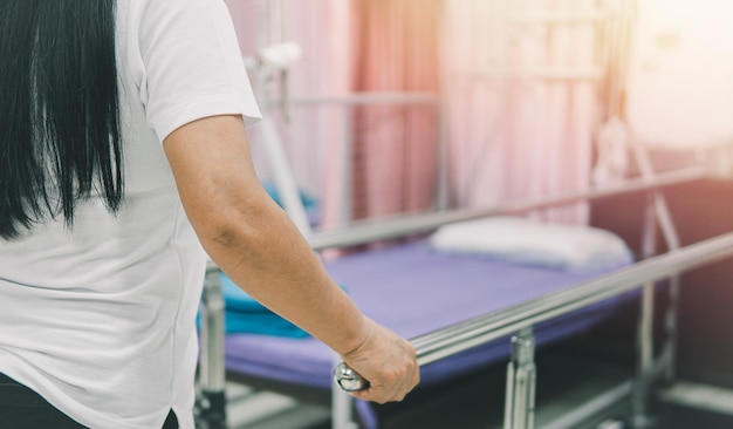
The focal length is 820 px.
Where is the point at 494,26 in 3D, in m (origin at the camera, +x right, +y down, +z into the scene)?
(0.54, -0.79, 3.42)

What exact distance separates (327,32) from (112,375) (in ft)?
9.90

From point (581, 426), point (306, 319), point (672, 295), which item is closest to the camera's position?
point (306, 319)

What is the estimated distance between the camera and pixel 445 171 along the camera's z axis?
3764 mm

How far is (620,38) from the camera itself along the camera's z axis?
301 centimetres

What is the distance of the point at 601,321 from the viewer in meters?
2.79

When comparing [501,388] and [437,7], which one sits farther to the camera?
[437,7]

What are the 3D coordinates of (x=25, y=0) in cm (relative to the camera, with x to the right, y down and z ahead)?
(-31, -19, 75)

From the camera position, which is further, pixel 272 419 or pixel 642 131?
pixel 642 131

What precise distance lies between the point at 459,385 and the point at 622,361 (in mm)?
702

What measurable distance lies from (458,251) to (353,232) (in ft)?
4.60

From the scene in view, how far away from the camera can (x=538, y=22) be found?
322 centimetres

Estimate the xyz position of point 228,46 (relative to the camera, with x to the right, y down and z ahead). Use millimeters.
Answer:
(-125, -152, 742)

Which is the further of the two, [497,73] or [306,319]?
[497,73]

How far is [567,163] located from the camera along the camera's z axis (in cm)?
324

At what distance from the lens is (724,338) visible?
288 centimetres

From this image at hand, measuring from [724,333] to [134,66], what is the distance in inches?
105

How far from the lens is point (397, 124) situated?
3.76 m

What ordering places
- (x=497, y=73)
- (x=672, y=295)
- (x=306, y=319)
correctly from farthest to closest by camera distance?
(x=497, y=73) → (x=672, y=295) → (x=306, y=319)

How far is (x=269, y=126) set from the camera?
2.69 m

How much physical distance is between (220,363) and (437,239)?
172cm

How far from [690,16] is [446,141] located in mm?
1285

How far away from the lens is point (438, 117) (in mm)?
3771
